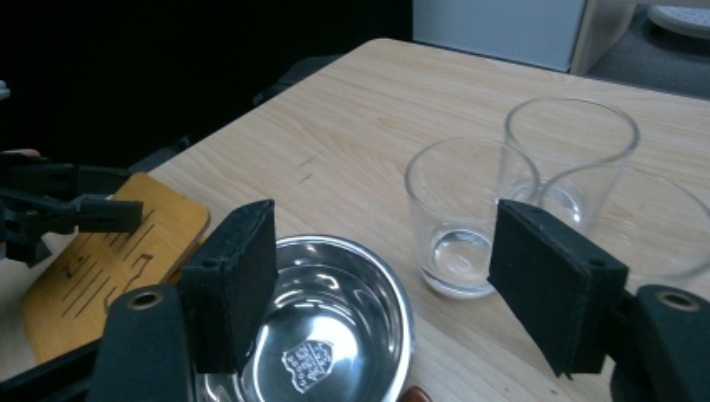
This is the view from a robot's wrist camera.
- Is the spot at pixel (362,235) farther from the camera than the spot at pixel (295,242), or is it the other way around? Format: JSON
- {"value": "spot at pixel (362,235)"}
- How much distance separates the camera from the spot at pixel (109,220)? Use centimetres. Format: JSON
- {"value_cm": 26.1}
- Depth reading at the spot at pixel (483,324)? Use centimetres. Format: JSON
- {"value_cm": 23.0}
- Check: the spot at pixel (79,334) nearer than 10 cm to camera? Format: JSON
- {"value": false}
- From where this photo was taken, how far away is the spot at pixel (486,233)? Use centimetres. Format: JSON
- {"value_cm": 19.2}
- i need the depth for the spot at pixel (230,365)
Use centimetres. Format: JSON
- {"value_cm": 7.0}
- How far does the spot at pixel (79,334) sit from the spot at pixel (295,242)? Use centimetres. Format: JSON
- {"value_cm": 16.7}
